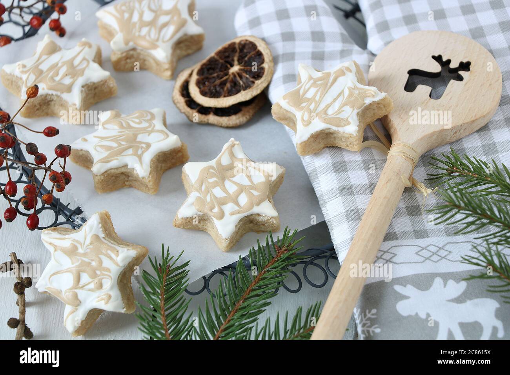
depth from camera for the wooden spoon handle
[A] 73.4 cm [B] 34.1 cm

[B] 34.1 cm

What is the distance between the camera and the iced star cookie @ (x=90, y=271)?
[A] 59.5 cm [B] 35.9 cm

[B] 35.9 cm

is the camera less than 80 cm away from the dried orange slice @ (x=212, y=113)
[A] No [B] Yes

[B] Yes

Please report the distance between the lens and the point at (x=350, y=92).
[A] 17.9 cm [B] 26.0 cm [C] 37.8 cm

[C] 37.8 cm

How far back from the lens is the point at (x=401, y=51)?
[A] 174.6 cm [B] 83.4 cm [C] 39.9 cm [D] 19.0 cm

[C] 39.9 cm

